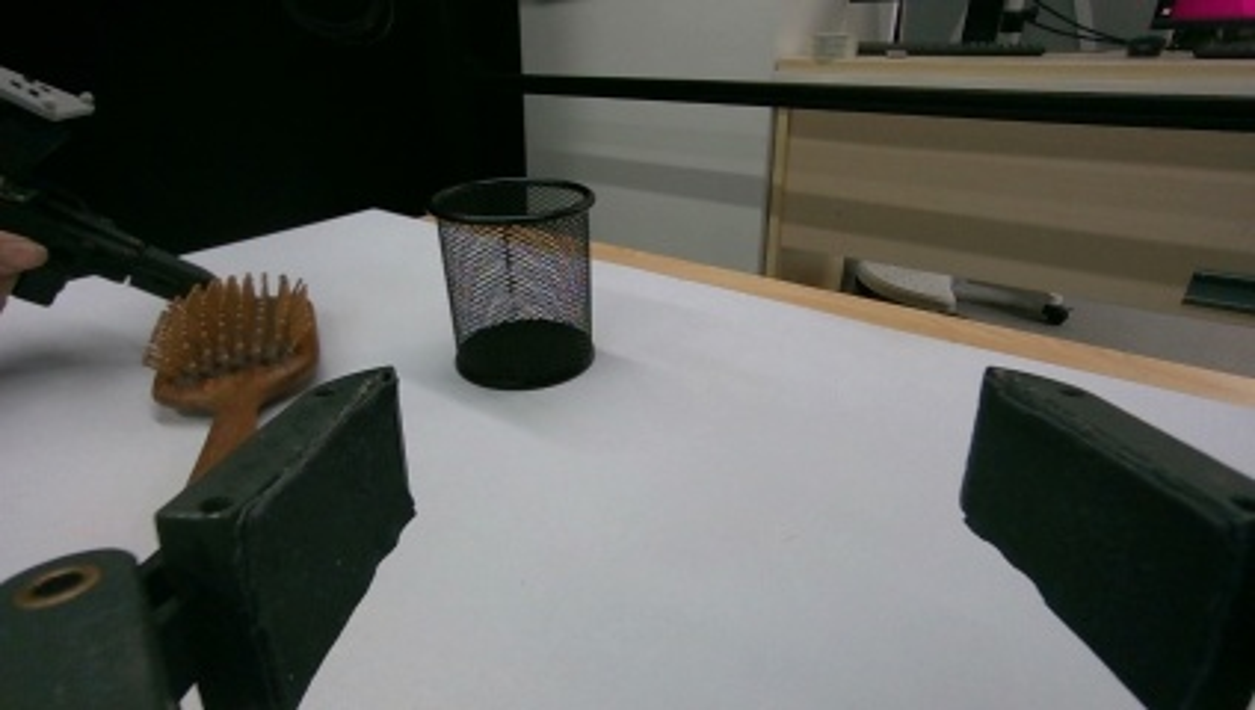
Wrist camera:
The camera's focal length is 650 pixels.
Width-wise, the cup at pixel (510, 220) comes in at 7.4 centimeters.
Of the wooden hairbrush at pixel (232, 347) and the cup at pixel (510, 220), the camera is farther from the wooden hairbrush.
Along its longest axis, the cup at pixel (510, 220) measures 12.6 centimeters.
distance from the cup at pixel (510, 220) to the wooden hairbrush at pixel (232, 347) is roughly 18.9 centimeters
